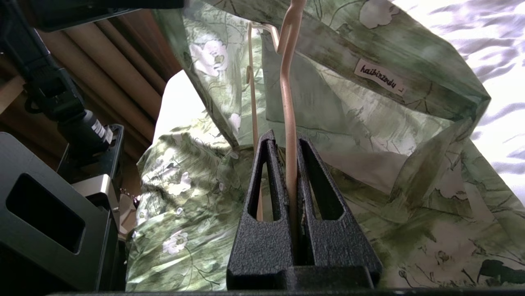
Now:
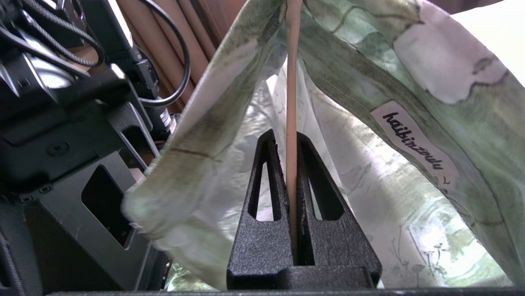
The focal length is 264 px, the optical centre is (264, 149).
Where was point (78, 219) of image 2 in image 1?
[7, 227]
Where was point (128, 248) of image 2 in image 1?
[79, 253]
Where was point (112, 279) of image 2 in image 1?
[66, 283]
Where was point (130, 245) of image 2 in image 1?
[80, 249]
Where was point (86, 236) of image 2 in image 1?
[21, 243]
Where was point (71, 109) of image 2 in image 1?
out of view
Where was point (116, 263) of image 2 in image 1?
[66, 268]
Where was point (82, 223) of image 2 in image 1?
[13, 231]
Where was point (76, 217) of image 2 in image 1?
[4, 225]
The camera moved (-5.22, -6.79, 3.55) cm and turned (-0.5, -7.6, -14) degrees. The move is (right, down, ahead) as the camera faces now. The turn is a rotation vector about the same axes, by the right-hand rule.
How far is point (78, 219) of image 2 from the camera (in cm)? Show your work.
Match in image 1: (7, 227)
Lens distortion: small
Without the rotation = (7, 227) rotated by (0.5, 7.6, 14) degrees = (59, 163)
Parallax in y = 163 - 219 = -56 px
Pixels from centre = 163 - 149 = 14 px
Depth = (focal length * move down - pixels from centre * move ahead) / parallax = (264 * (-6.79) - 14 * 3.55) / (-56) = (-1792.56 - 49.7) / (-56) = -1842.26 / (-56) = 32.9 cm
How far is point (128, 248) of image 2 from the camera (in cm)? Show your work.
Match in image 1: (79, 253)
Lens distortion: small
Without the rotation = (79, 253) rotated by (0.5, 7.6, 14) degrees = (110, 202)
Parallax in y = 202 - 248 = -46 px
Pixels from centre = 202 - 149 = 53 px
Depth = (focal length * move down - pixels from centre * move ahead) / parallax = (264 * (-6.79) - 53 * 3.55) / (-46) = (-1792.56 - 188.15) / (-46) = -1980.71 / (-46) = 43.1 cm
